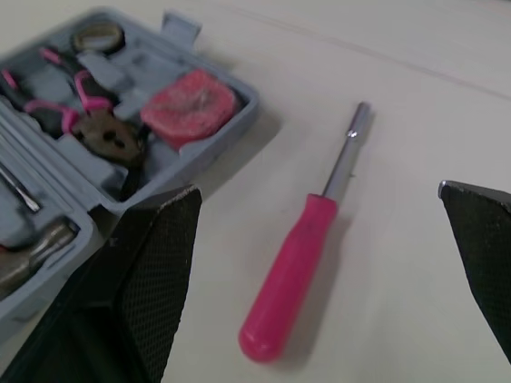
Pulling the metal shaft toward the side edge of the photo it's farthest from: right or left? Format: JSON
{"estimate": "left"}
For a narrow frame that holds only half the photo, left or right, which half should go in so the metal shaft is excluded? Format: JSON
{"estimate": "left"}
